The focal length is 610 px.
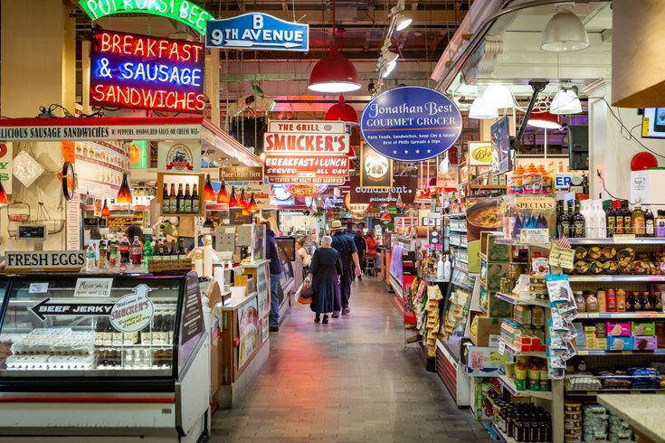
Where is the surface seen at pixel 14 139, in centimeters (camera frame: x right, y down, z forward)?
(-321, -83, 615)

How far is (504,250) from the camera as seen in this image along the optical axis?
5805 mm

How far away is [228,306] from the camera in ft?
21.5

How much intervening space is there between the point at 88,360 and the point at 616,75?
4105 millimetres

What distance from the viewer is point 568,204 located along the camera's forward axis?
4.96 metres

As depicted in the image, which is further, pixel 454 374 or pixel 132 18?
pixel 132 18

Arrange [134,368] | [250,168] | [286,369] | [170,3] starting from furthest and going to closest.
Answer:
[250,168] > [286,369] > [170,3] > [134,368]

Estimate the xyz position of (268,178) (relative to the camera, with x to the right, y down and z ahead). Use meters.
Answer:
(-1.27, -0.85, 11.98)

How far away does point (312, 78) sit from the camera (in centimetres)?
743

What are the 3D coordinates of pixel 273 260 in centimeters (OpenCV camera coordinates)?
(-105, 70, 1085)

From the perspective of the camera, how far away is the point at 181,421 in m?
4.46

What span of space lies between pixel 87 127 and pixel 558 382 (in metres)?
4.97

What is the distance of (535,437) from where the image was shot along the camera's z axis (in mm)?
4793

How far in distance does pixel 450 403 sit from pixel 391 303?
8487 millimetres

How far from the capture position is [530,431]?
15.7 feet

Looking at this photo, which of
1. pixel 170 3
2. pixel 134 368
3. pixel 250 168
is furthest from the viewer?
pixel 250 168

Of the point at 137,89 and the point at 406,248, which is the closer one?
the point at 137,89

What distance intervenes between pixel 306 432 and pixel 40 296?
2616mm

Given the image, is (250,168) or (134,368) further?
(250,168)

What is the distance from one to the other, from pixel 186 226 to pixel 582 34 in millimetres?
8613

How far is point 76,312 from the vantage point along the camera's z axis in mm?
4594

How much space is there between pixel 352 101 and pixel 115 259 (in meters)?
11.9

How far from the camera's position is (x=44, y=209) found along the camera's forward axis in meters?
8.48
